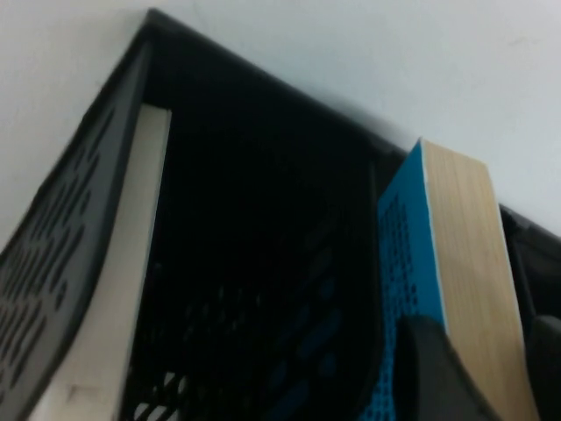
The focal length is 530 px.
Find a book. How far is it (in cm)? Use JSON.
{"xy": [444, 267], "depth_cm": 11.9}
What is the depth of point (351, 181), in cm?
17.4
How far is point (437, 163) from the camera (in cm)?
14.0
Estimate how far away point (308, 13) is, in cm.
14.0
